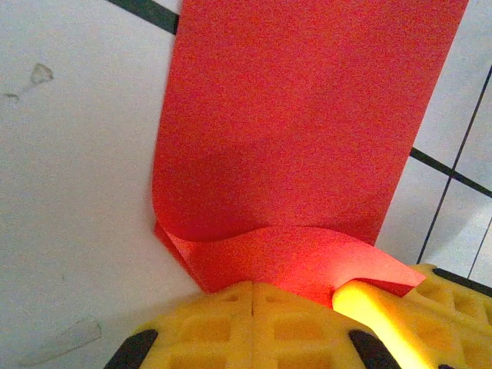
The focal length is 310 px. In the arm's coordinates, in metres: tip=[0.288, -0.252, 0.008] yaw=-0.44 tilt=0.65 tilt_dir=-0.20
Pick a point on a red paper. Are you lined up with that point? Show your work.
Red paper: pixel (296, 100)
Spot straight below the gripper: (247, 295)
Offset right in the picture ≈ 0.016 m
Offset up in the picture ≈ 0.058 m
Picture right, in the arm's axes = (cos(yaw), sin(yaw)) = (cos(-0.44), sin(-0.44)) = (0.905, -0.426)
Picture up, in the arm's axes = (-sin(yaw), cos(yaw)) = (0.426, 0.905)
Move = offset right × picture right + offset up × picture up = 0.016 × (0.905, -0.426) + 0.058 × (0.426, 0.905) = (0.039, 0.046) m
Goal = tip + move = (0.288, -0.252) + (0.039, 0.046) = (0.327, -0.206) m
Distance to move = √(0.039² + 0.046²) = 0.060 m
Lined up (within 0.02 m)? 0.060 ≥ 0.02, so no
